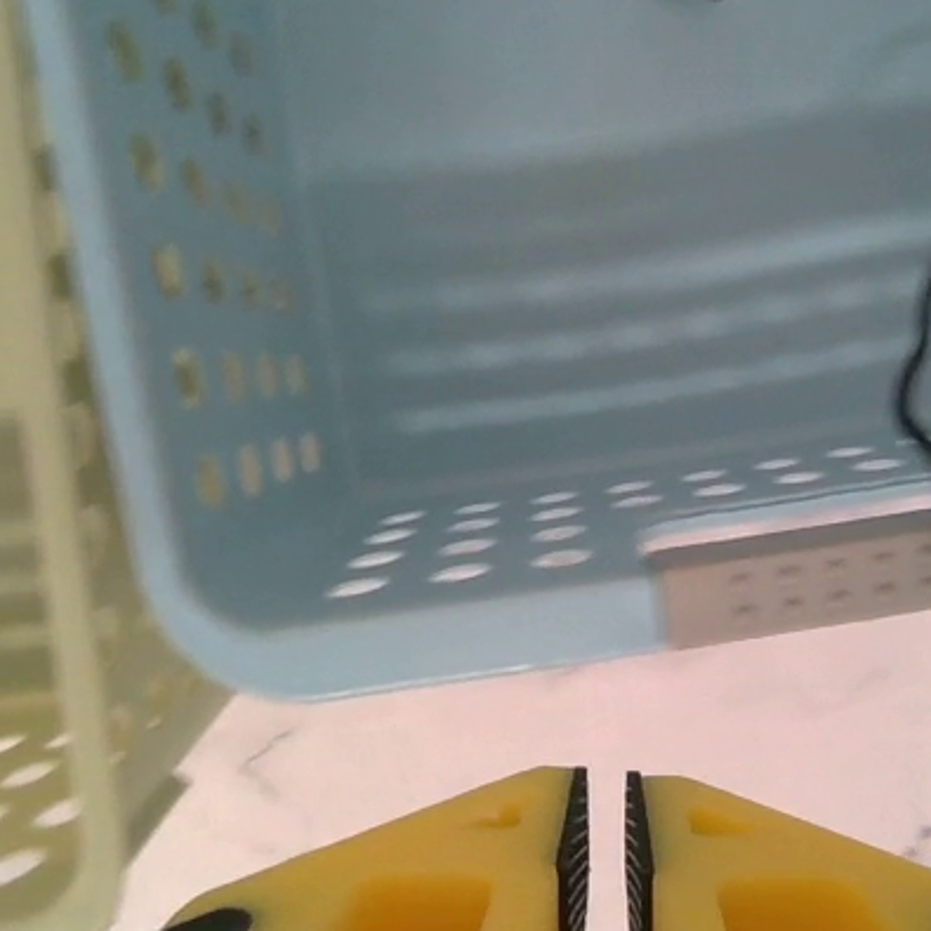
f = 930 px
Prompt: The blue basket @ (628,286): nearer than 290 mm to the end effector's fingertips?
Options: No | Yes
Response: Yes

